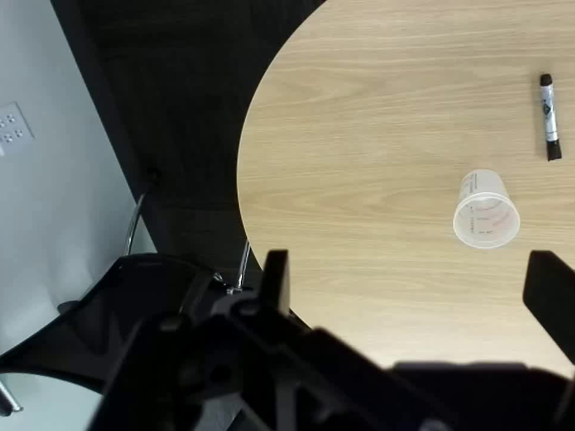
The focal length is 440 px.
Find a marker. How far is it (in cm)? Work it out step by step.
Position in the image: (548, 114)
Edges: (544, 73), (554, 160)
Size in the image = sqrt((554 - 544)^2 + (160 - 73)^2) = 88 px
Real size: about 13.3 cm
Depth = focal length * real size / size in the image = 440 * 13.3 / 88 = 66.5 cm
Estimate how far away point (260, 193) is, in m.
0.849
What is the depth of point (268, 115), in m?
0.751
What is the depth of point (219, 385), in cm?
11.5
